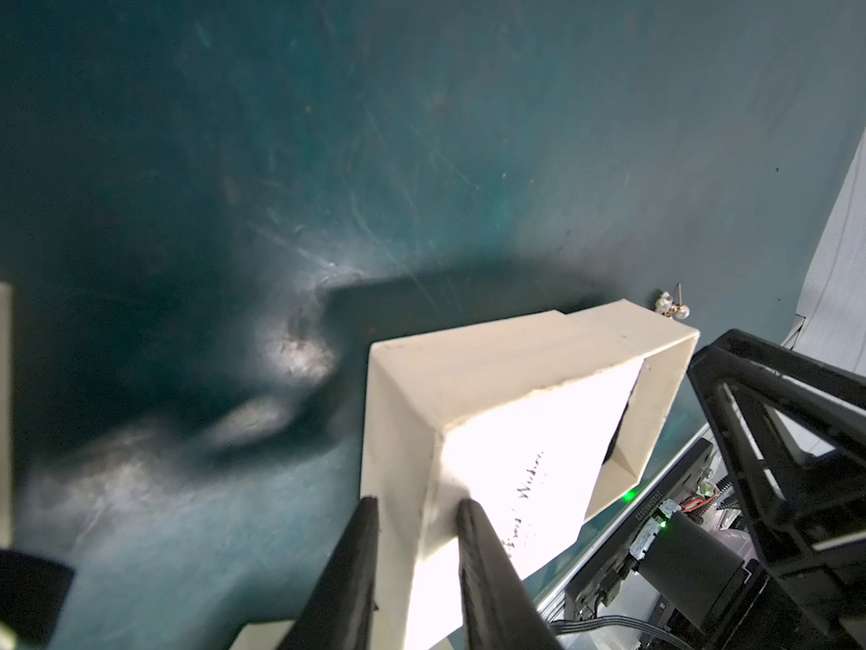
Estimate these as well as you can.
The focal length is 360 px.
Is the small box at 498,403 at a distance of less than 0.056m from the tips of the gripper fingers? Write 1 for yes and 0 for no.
1
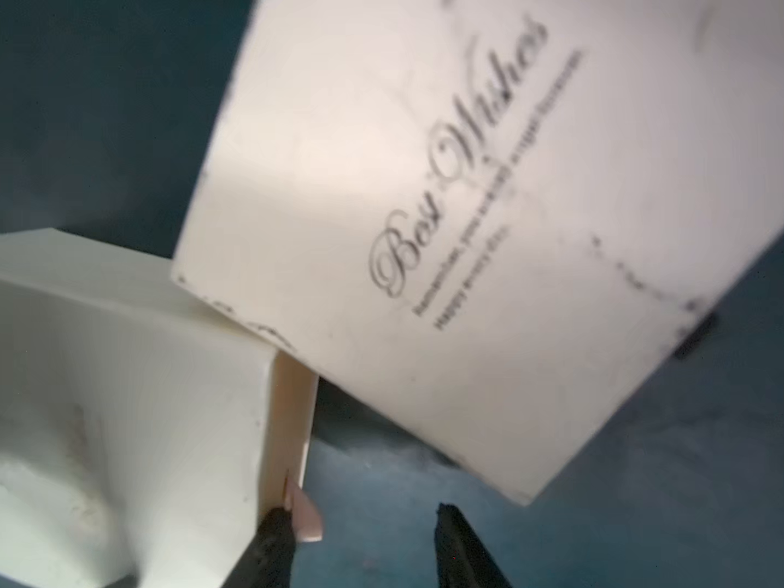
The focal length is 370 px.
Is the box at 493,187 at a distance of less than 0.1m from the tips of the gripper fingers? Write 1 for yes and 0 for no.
1
